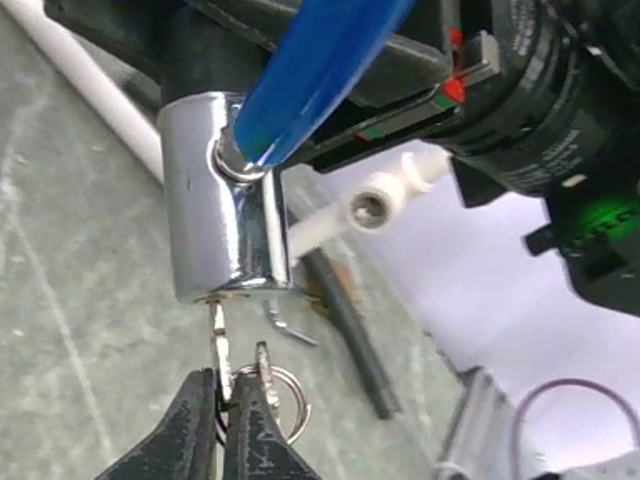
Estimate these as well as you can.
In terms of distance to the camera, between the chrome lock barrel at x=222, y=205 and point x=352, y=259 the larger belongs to point x=352, y=259.
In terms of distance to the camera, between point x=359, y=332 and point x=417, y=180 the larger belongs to point x=359, y=332.
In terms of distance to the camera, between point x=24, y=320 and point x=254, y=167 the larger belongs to point x=24, y=320.
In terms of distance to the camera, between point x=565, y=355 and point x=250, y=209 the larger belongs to point x=565, y=355.
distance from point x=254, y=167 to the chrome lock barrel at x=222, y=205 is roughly 1.0 centimeters
